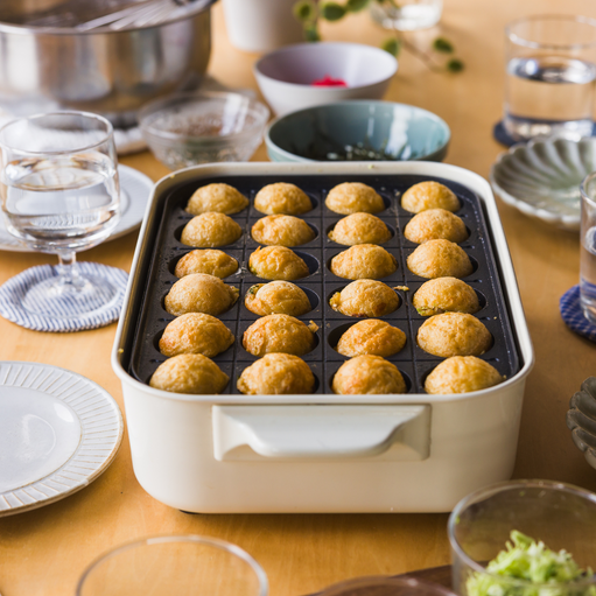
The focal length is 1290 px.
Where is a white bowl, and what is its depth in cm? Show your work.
Position in the image: (317, 64)
Edges: (257, 82), (397, 67)
Size in pixels = √((397 - 257)² + (82 - 67)²) = 141 px
Real size ≈ 12.5 cm
Distance from the camera = focal length × real size / size in pixels = 1290 × 12.5 / 141 = 114.4 cm
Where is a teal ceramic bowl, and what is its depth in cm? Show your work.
Position in the image: (357, 134)
Edges: (266, 137), (448, 132)
Size in pixels = √((448 - 266)² + (137 - 132)²) = 182 px
Real size ≈ 14.6 cm
Distance from the camera = focal length × real size / size in pixels = 1290 × 14.6 / 182 = 103.5 cm
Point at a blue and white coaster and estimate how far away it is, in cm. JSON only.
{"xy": [64, 306], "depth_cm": 89.7}
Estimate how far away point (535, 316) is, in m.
0.898
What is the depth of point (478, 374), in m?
0.704
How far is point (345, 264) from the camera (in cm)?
80.5
